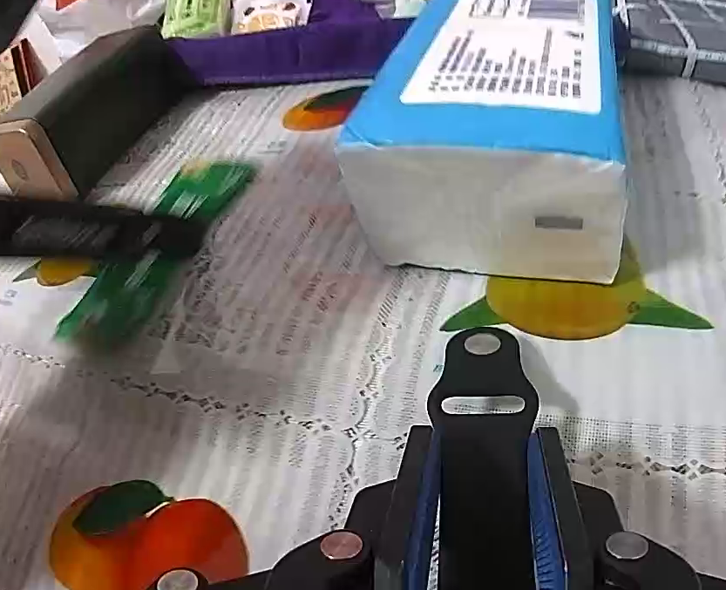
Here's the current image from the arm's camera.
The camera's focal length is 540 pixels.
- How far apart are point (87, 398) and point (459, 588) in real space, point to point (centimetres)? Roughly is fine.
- 17 centimetres or so.
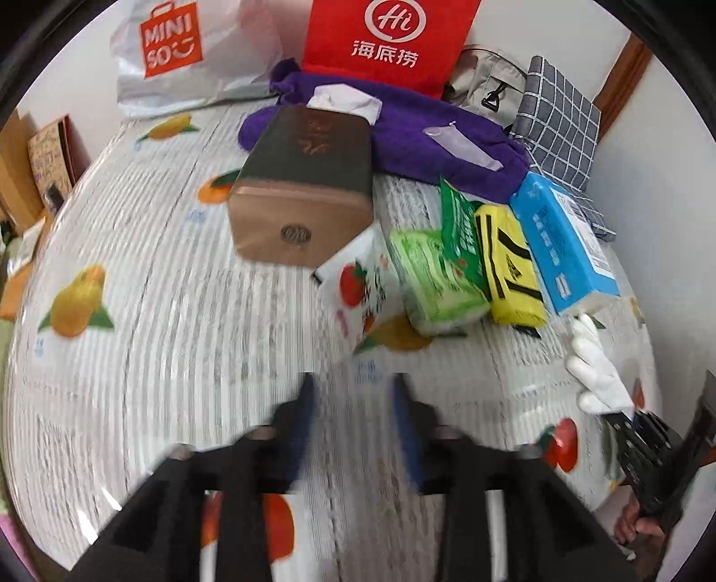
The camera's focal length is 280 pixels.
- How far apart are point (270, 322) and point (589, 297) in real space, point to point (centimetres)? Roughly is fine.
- 27 centimetres or so.
